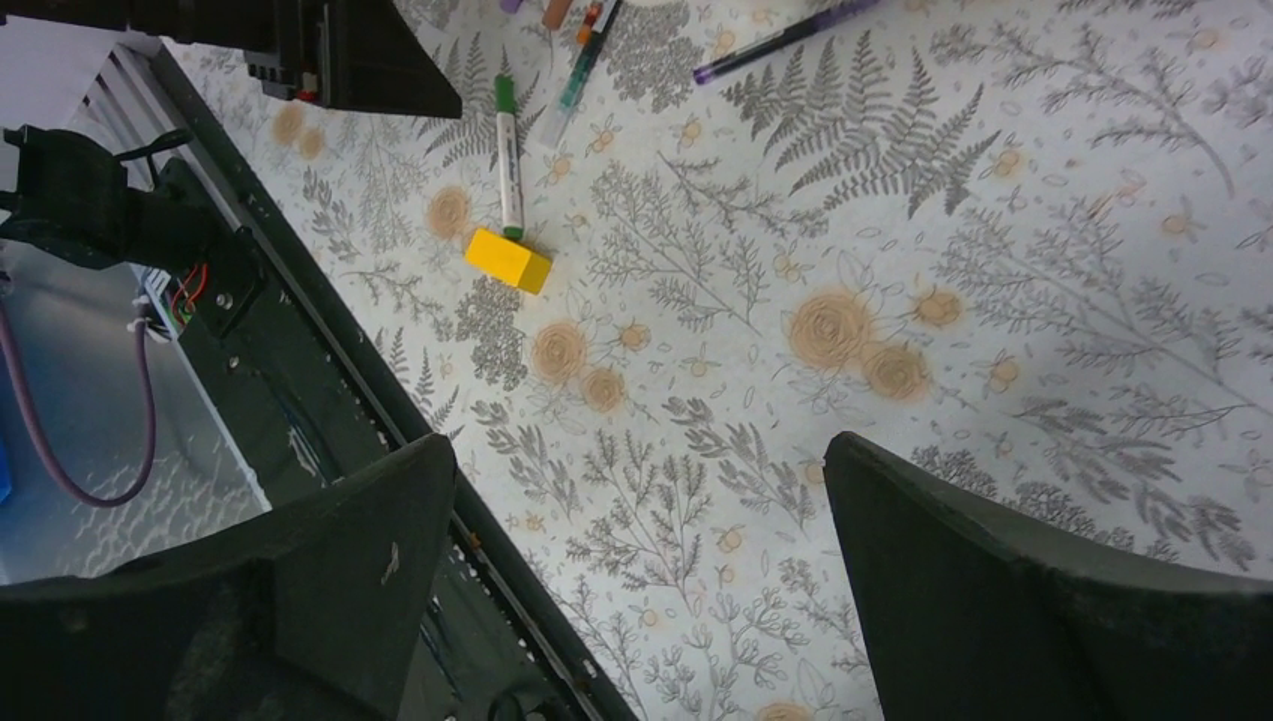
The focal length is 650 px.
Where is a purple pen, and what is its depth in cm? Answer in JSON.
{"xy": [779, 44], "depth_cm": 38.5}
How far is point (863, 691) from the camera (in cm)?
32.8
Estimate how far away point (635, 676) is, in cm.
37.8
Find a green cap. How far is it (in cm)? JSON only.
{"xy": [506, 104], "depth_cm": 45.9}
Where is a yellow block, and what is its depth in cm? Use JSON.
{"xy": [497, 256], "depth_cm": 42.3}
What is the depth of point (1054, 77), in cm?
32.5
